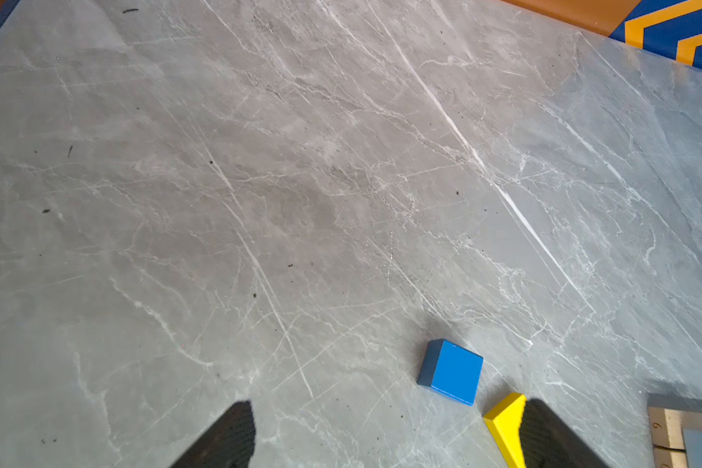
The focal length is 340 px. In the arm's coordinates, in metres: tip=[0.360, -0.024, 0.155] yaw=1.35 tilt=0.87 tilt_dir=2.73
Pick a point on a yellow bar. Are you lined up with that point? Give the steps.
Yellow bar: at (508, 432)
Going straight down, the gripper lands at: (337, 394)
Error right in the image ≈ 0.114 m
Error up in the image ≈ -0.023 m
Image right, in the arm's axes = (cos(yaw), sin(yaw)) = (cos(1.35), sin(1.35)) = (0.219, 0.976)
Image up, in the arm's axes = (-sin(yaw), cos(yaw)) = (-0.976, 0.219)
Move = error right · image right + error up · image up = 0.114 · (0.219, 0.976) + (-0.023) · (-0.976, 0.219) = (0.047, 0.106) m
Goal = tip + move = (0.360, -0.024) + (0.047, 0.106) = (0.407, 0.082) m
Distance to move = √(0.047² + 0.106²) = 0.116 m
Lined up (within 0.02 m)? 0.116 ≥ 0.02, so no
